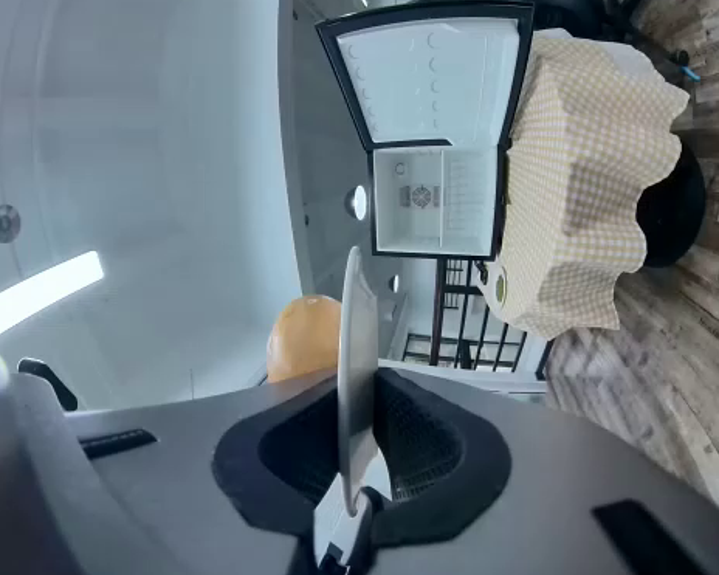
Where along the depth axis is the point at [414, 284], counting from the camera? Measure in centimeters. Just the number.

520.1

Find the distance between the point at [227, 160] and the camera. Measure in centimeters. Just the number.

175.8

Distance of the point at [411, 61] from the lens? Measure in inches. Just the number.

14.7

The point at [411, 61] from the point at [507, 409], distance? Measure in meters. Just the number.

0.628

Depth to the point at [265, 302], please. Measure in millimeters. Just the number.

2360

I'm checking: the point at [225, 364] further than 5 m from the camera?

No.

